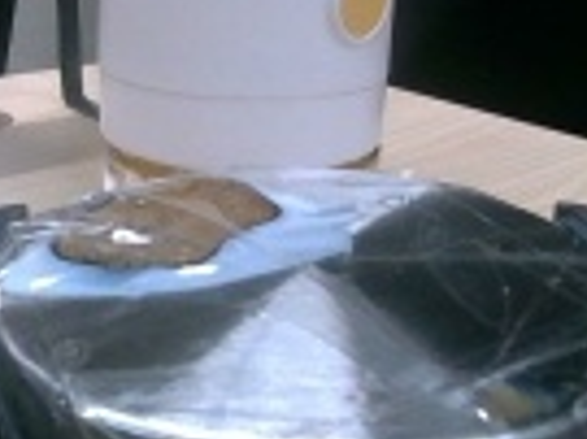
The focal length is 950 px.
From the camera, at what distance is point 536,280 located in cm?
8.9

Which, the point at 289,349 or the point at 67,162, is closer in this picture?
the point at 289,349

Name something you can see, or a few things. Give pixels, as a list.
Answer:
- film-wrapped metal lid (323, 362)

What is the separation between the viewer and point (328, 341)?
0.252 feet

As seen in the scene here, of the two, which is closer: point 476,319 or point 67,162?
point 476,319

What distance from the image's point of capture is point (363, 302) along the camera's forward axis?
0.083 metres

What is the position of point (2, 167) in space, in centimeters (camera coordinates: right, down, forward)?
(-15.6, -2.8, 49.1)

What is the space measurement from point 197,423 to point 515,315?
31 millimetres

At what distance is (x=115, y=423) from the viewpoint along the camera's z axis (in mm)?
65

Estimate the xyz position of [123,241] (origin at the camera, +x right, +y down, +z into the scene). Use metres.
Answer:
(-0.017, 0.002, 0.092)

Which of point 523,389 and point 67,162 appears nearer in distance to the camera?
point 523,389

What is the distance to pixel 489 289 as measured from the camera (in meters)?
0.087

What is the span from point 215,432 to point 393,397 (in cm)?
1.4

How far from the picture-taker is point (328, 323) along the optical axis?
0.079m

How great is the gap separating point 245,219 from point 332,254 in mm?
11

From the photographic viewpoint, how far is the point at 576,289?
0.088 m

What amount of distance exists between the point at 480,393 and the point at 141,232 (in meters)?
0.038

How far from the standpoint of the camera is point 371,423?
6.7cm
